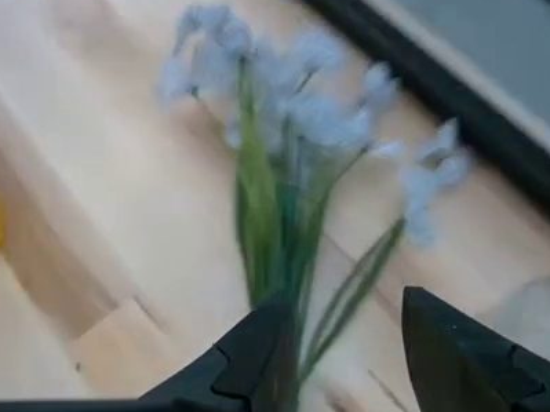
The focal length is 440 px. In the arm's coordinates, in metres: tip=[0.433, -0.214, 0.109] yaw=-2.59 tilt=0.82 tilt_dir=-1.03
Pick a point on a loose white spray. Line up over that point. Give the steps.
Loose white spray: pixel (288, 134)
Spot straight below the gripper: (328, 373)
Gap right in the picture ≈ -0.020 m
Gap up in the picture ≈ 0.111 m
Picture right, in the arm's axes = (cos(yaw), sin(yaw)) = (cos(-2.59), sin(-2.59)) = (-0.852, -0.524)
Picture up, in the arm's axes = (-sin(yaw), cos(yaw)) = (0.524, -0.852)
Move = gap right × picture right + gap up × picture up = -0.020 × (-0.852, -0.524) + 0.111 × (0.524, -0.852) = (0.075, -0.084) m
Target = tip + move = (0.433, -0.214) + (0.075, -0.084) = (0.508, -0.298) m
Length of the move = √(0.075² + (-0.084)²) = 0.113 m
Lined up already (within 0.02 m)? 0.113 ≥ 0.02, so no
